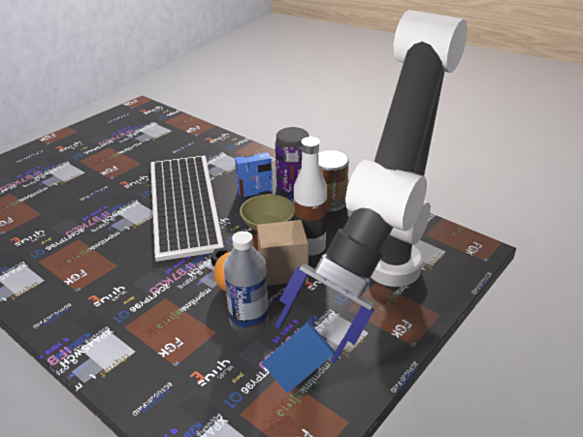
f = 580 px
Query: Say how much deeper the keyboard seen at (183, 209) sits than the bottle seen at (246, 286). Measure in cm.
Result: 32.6
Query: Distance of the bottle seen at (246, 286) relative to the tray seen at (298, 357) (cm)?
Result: 13.8
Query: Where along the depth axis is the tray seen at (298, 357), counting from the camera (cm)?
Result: 82.0
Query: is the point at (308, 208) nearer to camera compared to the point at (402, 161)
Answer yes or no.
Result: no
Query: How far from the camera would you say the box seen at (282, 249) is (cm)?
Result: 99.8
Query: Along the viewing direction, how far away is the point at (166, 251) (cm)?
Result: 110.3
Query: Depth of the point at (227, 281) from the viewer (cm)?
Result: 89.9
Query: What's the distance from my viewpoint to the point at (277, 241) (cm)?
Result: 100.2
